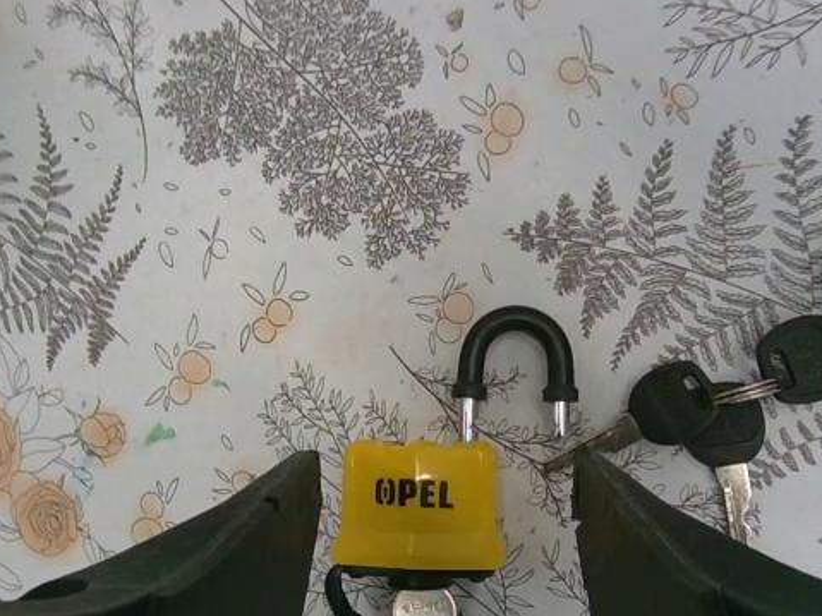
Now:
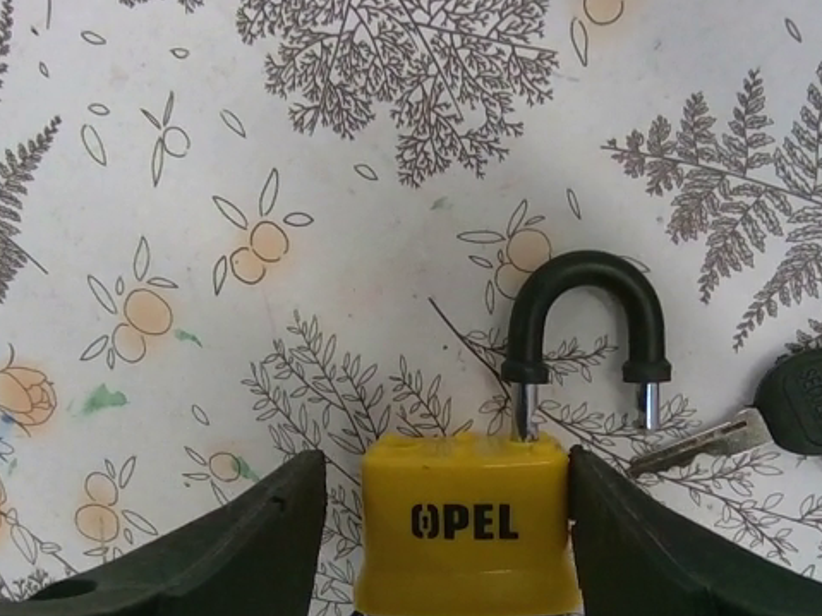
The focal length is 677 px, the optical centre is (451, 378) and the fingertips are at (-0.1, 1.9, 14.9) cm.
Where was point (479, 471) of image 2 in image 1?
[425, 454]
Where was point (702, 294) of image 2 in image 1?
[584, 331]
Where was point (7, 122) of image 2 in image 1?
[112, 243]
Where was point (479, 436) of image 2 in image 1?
[428, 444]
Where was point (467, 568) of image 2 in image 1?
[415, 529]
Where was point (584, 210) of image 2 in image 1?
[495, 277]
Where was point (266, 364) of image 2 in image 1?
[275, 401]
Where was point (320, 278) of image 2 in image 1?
[313, 336]
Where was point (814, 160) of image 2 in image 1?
[651, 232]
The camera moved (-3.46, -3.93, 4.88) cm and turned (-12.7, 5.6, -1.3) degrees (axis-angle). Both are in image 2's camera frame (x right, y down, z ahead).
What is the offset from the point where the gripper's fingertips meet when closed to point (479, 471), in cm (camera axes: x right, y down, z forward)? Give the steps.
In image 1: (425, 454)
Lens distortion: small
Corrected for the turn = (425, 454) rotated by (12.7, -5.6, 1.3) degrees = (358, 302)
Parallax in y = 302 - 471 = -169 px
Pixels from centre = 302 - 378 = -76 px
Depth = (focal length × move down - pixels from centre × move ahead) / parallax = (677 × (-3.93) - (-76) × 4.88) / (-169) = (-2660.61 - (-370.88)) / (-169) = -2289.73 / (-169) = 13.5 cm
Right of the camera = (x - centre x) × depth / focal length = (479 - 451) × 13.5 / 677 = 0.6 cm
Down from the camera = (y - centre y) × depth / focal length = (471 - 378) × 13.5 / 677 = 1.9 cm
From the fingertips = (right, down, depth) - fingertips = (0.6, 1.9, 13.5) - (-0.1, 1.9, 14.9) = (0.7, 0.0, -1.4) cm
Is that point where the fingertips would close? maybe
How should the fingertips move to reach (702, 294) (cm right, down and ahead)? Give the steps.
In image 1: (584, 331)
Lens distortion: small
Corrected for the turn = (584, 331) rotated by (12.7, -5.6, 1.3) degrees = (523, 179)
Parallax in x = 523 - 702 = -179 px
Pixels from centre = 523 - 451 = 72 px
Depth = (focal length × move right - pixels from centre × move ahead) / parallax = (677 × (-3.46) - 72 × 4.88) / (-179) = (-2342.42 - 351.36) / (-179) = -2693.78 / (-179) = 15.0 cm
Right of the camera = (x - centre x) × depth / focal length = (702 - 451) × 15.0 / 677 = 5.6 cm
Down from the camera = (y - centre y) × depth / focal length = (294 - 378) × 15.0 / 677 = -1.9 cm
From the fingertips = (right, down, depth) - fingertips = (5.6, -1.9, 15.0) - (-0.1, 1.9, 14.9) = (5.7, -3.8, 0.1) cm
Is that point where the fingertips would close? no
